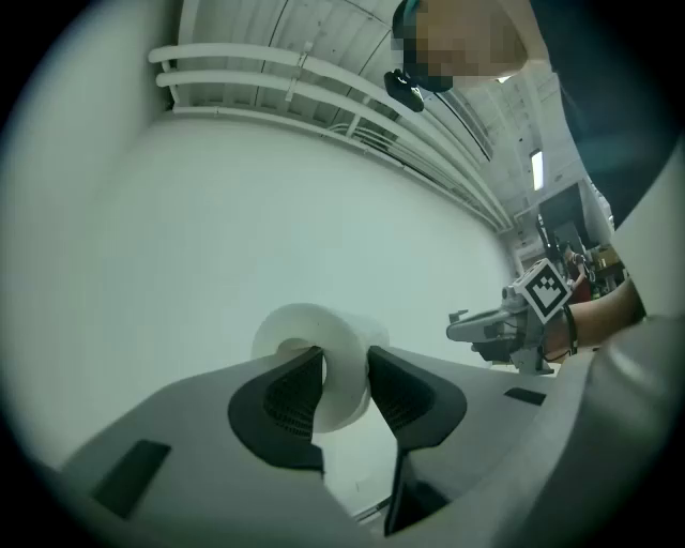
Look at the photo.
Q: How far apart are the spot at pixel x=284, y=234 and the spot at pixel x=411, y=200 in real space, point to point? Round it.
A: 47 inches
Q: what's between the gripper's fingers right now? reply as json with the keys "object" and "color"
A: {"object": "roll", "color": "white"}
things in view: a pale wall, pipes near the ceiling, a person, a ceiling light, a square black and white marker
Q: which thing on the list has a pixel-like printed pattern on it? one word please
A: marker
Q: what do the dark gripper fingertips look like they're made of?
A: they look like they're made of black rubber or a soft plastic.
